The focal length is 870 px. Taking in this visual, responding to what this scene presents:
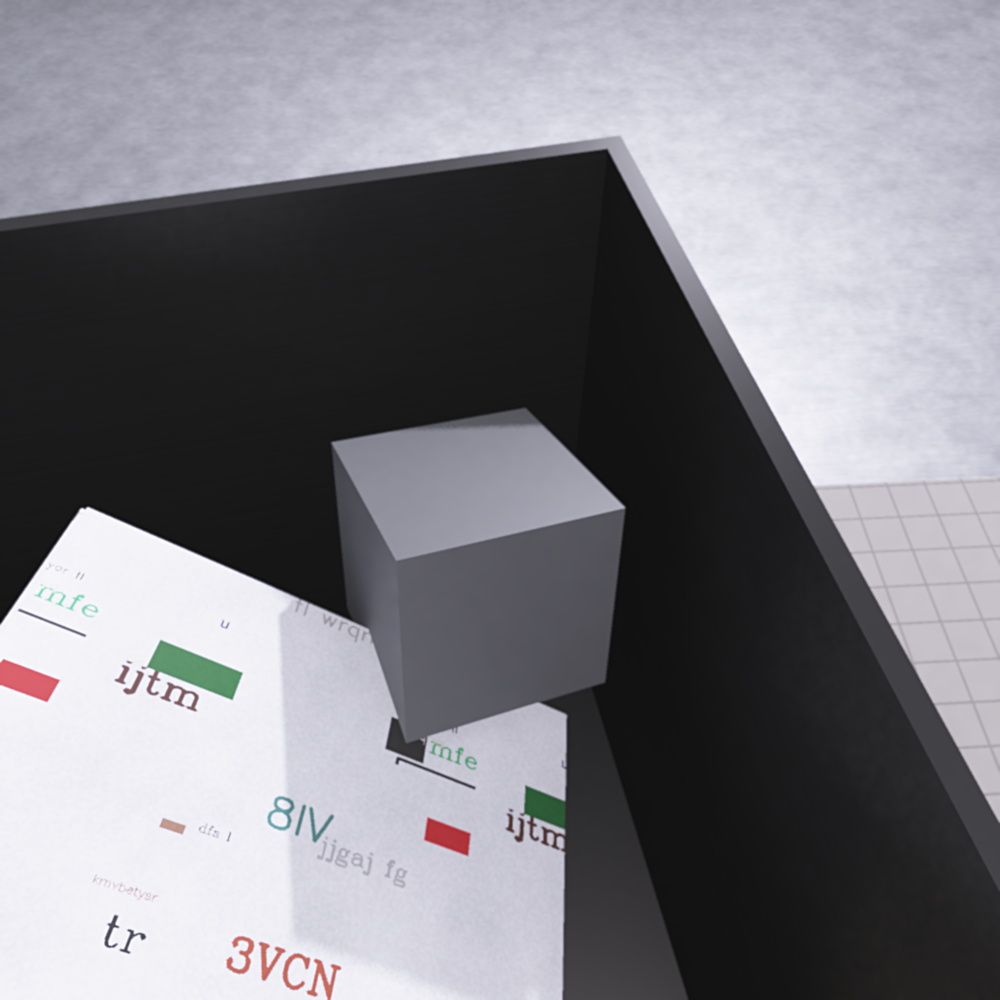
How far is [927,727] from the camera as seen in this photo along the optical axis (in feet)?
0.415

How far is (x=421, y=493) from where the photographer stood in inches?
6.92

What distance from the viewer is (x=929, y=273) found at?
1.480 meters

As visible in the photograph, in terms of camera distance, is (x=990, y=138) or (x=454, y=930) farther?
(x=990, y=138)

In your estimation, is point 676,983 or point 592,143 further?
point 676,983

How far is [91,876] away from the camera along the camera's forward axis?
0.135 metres

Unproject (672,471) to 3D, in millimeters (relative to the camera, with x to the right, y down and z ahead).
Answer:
(42, -7, 210)

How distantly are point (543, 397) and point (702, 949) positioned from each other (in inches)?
7.01

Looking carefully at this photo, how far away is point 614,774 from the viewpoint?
1.117 feet

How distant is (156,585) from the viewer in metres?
0.175

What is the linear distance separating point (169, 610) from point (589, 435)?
0.154 meters

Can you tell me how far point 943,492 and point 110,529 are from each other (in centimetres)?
39.0

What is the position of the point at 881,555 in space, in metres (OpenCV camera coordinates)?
(0.179, 0.026, 0.406)

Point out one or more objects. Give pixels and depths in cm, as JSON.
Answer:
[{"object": "block", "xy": [477, 566], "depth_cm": 16.5}]

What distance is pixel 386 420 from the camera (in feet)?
0.900

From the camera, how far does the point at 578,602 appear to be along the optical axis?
18.1cm

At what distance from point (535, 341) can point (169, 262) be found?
105mm

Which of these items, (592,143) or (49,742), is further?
(592,143)
